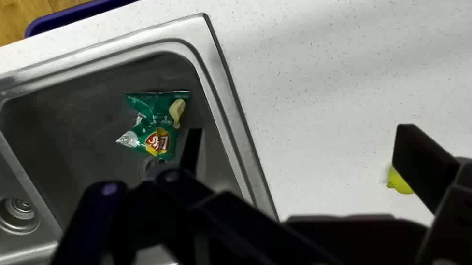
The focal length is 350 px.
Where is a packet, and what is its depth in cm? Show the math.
Pixel: (157, 122)
Endpoints: (142, 152), (158, 92)
Apparent size = sqrt((158 - 142)**2 + (152 - 92)**2) = 62 px
True size ~ 11.7 cm
Distance from the camera = focal length * true size / apparent size = 350 * 11.7 / 62 = 66.0 cm
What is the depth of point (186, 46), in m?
0.54
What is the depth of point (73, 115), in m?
0.73
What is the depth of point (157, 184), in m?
0.11
